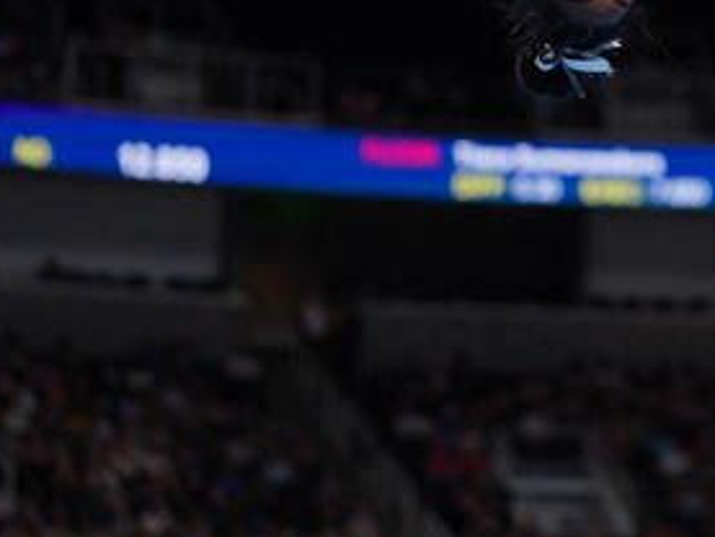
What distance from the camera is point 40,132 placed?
985 inches

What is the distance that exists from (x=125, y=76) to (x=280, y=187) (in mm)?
2191

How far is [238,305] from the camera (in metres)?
28.0

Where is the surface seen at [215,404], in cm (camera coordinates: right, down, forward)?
(-158, 152, 2561)

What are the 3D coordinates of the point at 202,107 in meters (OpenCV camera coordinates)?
(-1.79, -1.87, 26.52)

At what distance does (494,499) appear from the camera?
24.7 meters

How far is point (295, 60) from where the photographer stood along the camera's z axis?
26.5m

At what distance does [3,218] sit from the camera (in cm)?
2742

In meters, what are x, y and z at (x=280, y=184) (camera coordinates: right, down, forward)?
(-0.88, -0.96, 26.11)

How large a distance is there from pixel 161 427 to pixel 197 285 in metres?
3.80

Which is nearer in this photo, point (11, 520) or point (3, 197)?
point (11, 520)

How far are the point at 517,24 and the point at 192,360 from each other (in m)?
20.9

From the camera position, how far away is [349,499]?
2523 centimetres

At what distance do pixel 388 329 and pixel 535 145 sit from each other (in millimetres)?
3401

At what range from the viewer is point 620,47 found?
5.66 metres

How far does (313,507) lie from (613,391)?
16.8 feet

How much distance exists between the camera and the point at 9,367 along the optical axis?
24460 millimetres

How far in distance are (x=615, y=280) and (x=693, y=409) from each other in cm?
279

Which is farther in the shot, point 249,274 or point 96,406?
point 249,274

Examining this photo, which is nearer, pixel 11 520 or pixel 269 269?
pixel 11 520

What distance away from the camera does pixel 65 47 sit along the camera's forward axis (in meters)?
26.0
